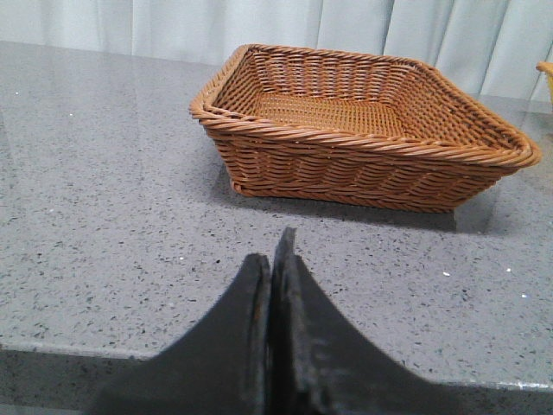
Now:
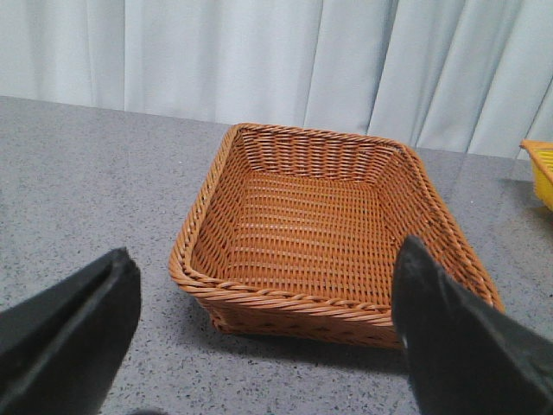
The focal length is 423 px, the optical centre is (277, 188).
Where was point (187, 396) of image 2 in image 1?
[212, 235]
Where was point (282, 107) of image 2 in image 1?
hidden
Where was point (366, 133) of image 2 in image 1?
hidden
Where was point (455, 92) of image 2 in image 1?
[467, 29]
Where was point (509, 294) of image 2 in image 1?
[537, 181]
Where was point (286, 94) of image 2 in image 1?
[295, 34]
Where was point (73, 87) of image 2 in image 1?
[80, 31]
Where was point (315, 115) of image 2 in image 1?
hidden
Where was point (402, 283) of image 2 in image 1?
on the gripper
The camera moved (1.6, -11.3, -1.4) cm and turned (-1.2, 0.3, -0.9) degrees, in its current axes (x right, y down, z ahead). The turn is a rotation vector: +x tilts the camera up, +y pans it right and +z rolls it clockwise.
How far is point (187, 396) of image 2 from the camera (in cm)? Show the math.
Same point in image 1: (212, 235)
Lens distortion: small
Corrected for the turn = (212, 235) rotated by (1.2, -0.3, 0.9) degrees = (209, 225)
Disparity in y = 225 - 396 = -171 px
Pixels from centre = 225 - 188 = 37 px
Depth = (focal length * move down - pixels from centre * move ahead) / disparity = (423 * (-11.3) - 37 * (-1.4)) / (-171) = (-4779.9 - (-51.8)) / (-171) = -4728.1 / (-171) = 27.6 cm
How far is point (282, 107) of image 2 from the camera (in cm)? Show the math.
Same point in image 1: hidden, so can't triangulate
Estimated depth ~ 74.2 cm
